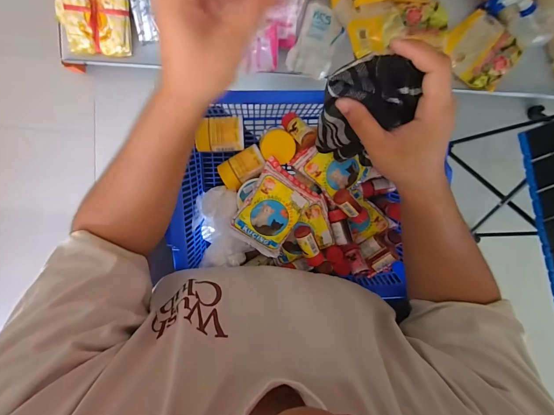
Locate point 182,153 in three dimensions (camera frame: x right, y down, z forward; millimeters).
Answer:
(-88, -50, 266)

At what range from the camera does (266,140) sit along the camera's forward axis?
1.231ft

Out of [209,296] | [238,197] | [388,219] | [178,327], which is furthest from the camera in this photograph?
[388,219]

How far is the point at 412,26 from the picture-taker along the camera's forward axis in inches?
29.53

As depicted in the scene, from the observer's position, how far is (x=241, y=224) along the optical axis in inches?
14.59

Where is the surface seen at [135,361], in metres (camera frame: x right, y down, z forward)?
(-0.104, 0.112, 0.213)

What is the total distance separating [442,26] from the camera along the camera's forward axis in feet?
2.407

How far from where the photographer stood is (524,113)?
90.3 centimetres

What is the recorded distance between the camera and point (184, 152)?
10.63 inches

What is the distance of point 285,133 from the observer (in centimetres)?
37.3

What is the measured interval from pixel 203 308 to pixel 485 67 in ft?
2.970

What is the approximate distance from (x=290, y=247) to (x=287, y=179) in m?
0.102

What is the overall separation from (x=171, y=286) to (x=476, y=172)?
0.891m

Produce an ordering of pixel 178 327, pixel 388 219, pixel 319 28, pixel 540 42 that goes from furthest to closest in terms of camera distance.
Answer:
1. pixel 540 42
2. pixel 319 28
3. pixel 388 219
4. pixel 178 327

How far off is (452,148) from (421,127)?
82.3 centimetres

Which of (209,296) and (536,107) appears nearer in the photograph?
(209,296)

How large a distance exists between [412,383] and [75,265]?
30.8 cm

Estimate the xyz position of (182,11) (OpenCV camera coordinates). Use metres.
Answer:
(-0.063, -0.131, 0.188)

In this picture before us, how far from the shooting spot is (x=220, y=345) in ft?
0.852

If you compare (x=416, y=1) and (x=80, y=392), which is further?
(x=416, y=1)

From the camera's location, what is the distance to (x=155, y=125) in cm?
24.5

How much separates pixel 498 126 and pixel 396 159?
902 millimetres
